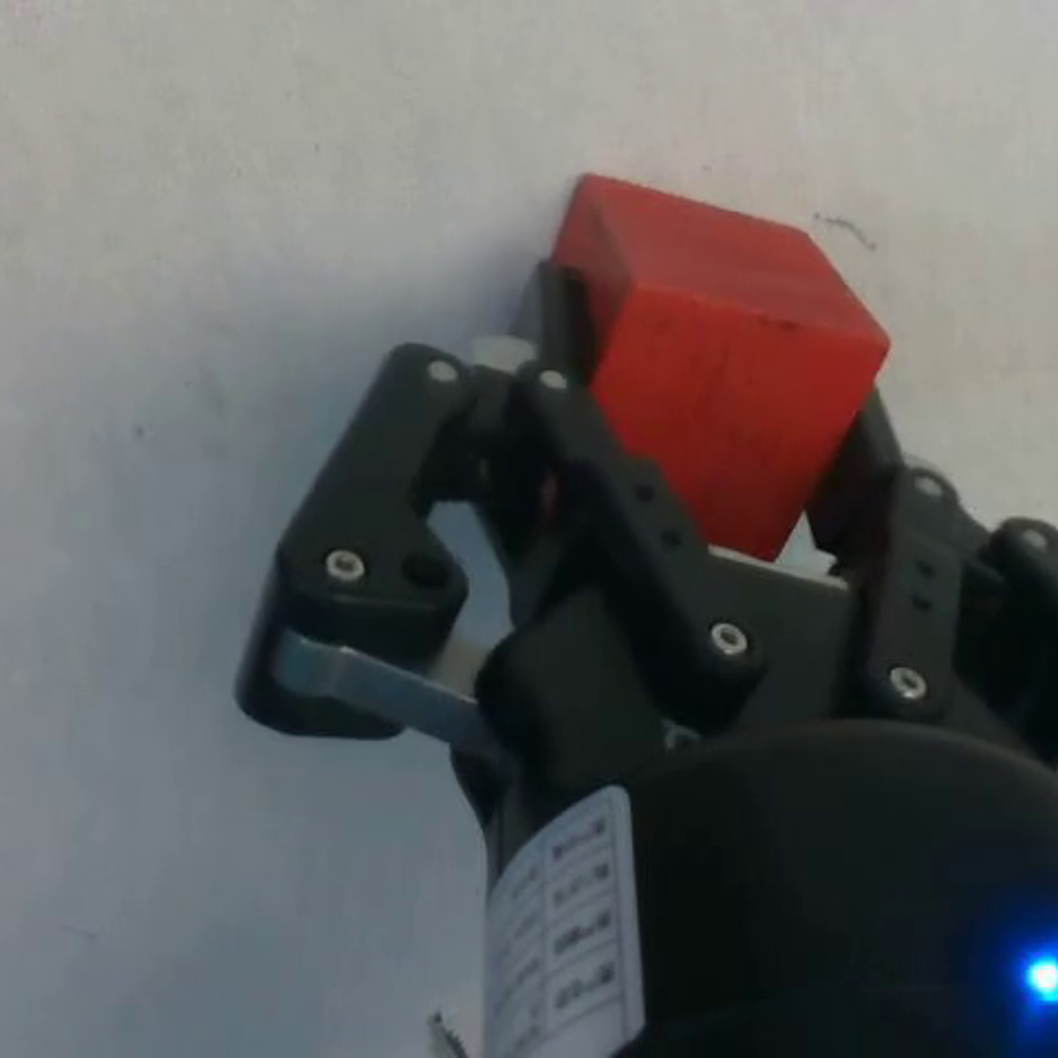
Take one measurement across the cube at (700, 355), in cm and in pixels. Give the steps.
Actual size ~ 4.9 cm
Endpoints: (588, 293), (844, 436)
Size in pixels = sqrt((844 - 588)**2 + (436 - 293)**2) = 293 px
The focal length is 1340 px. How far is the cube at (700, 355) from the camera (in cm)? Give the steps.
Depth = focal length * actual size / size in pixels = 1340 * 4.9 / 293 = 22.4 cm
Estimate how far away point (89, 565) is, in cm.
28.5
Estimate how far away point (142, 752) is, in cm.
31.9
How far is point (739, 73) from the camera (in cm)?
24.6
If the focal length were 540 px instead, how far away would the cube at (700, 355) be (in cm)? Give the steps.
Depth = focal length * actual size / size in pixels = 540 * 4.9 / 293 = 9.0 cm
